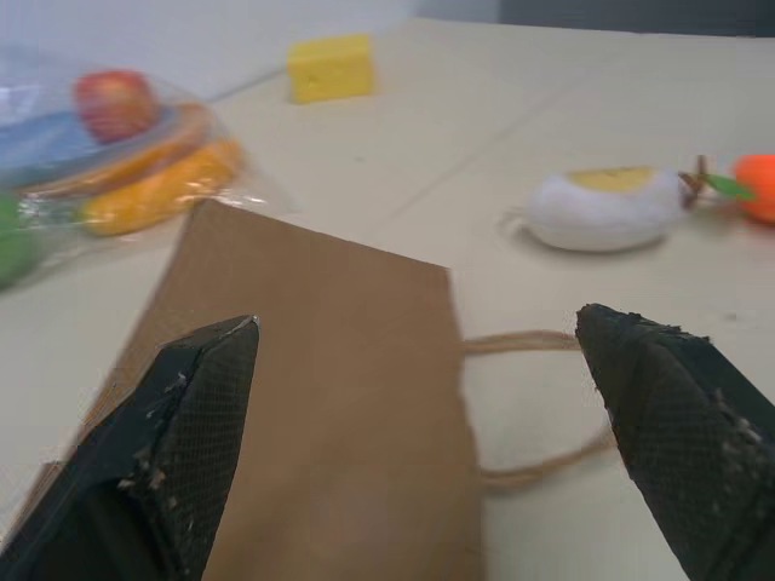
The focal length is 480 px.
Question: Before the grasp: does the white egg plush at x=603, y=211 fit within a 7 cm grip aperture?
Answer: yes

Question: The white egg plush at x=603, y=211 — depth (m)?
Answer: 0.278 m

